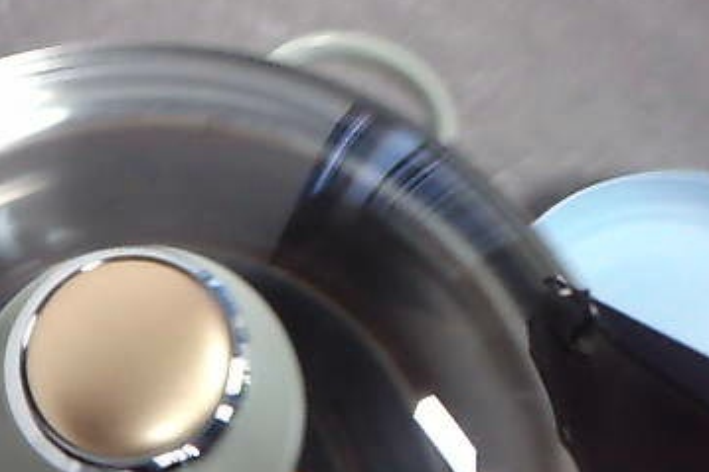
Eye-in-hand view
If this photo were printed on thin paper and viewed from the back against a light, which side would the lid at pixel (32, 160) be on, right or left? Return JSON. Answer: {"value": "right"}
Scanning the image from right to left, would you reach the lid at pixel (32, 160) after or before the gripper? Return JSON. Answer: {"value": "after"}
